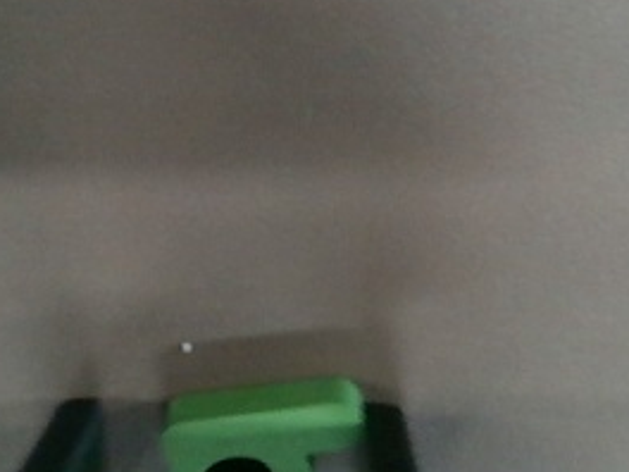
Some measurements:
### how far away is the spot at pixel [322, 172] from the camera in this shot
1. 8.3 cm
2. 4.8 cm
3. 14.3 cm
4. 2.8 cm
3

### distance from the spot at pixel [322, 172] to the spot at pixel [165, 399]?
1. 4.7 cm
2. 9.8 cm
1

### Distance of the spot at pixel [339, 404] from the lens?
1. 8.9 cm
2. 15.1 cm
3. 5.3 cm
4. 25.7 cm
2

### Length of the straight line joining the spot at pixel [539, 404] and the spot at pixel [225, 194]?
1. 6.4 cm
2. 11.3 cm
1

### How far into the scene is the spot at pixel [229, 358], counting from the camera?
1. 15.5 cm
2. 8.3 cm
1

### quick q: the spot at pixel [225, 194] under 7 cm from the cam?
1. No
2. Yes
1

